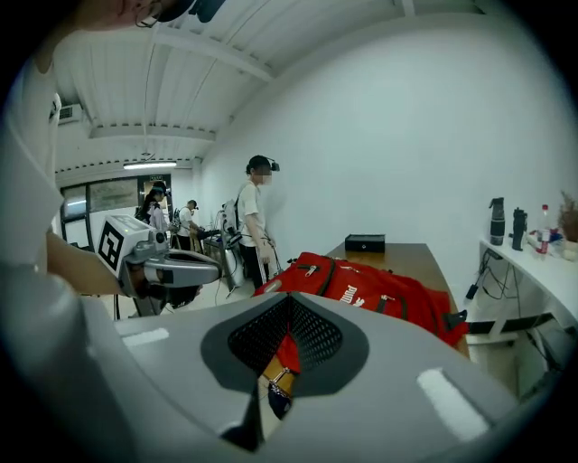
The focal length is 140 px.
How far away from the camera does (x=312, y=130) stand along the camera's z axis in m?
1.03

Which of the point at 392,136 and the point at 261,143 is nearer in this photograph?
the point at 392,136

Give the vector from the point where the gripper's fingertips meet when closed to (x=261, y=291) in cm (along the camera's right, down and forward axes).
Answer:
(-6.7, 11.3, 22.8)

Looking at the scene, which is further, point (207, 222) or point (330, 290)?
point (207, 222)

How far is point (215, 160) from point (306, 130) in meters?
2.22

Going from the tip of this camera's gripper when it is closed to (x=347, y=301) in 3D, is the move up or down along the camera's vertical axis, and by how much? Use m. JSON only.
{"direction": "down", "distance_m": 0.101}

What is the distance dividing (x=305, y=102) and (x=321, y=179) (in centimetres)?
76.8

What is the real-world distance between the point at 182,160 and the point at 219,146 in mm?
1927

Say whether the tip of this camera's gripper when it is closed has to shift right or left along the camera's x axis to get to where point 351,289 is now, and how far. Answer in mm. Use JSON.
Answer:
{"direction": "right", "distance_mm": 147}

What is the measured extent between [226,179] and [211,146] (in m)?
1.19

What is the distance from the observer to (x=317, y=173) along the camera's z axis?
1.08 metres

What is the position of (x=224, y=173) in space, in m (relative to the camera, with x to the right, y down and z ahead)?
(-1.160, -0.979, 2.205)

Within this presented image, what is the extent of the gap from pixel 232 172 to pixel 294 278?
2.14 meters

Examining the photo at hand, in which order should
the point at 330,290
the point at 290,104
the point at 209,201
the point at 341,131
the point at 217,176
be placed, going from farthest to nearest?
the point at 209,201
the point at 217,176
the point at 290,104
the point at 341,131
the point at 330,290

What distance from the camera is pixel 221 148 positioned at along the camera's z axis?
2176 mm

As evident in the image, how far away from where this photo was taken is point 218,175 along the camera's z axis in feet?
7.91

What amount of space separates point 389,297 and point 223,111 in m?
2.91

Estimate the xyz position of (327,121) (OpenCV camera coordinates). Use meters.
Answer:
(0.305, -0.861, 0.920)

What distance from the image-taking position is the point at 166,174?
9.665ft

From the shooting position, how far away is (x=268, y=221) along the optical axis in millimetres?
1592

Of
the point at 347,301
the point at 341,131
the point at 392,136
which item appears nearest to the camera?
the point at 347,301

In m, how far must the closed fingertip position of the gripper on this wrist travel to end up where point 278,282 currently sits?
0.27

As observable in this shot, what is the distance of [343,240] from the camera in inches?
40.75

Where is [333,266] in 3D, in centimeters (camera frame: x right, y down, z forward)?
(11.6, 10.1, 34.4)

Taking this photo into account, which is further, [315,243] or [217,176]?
[217,176]

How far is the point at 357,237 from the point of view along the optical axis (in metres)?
0.85

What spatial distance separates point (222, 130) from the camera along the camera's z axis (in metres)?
2.10
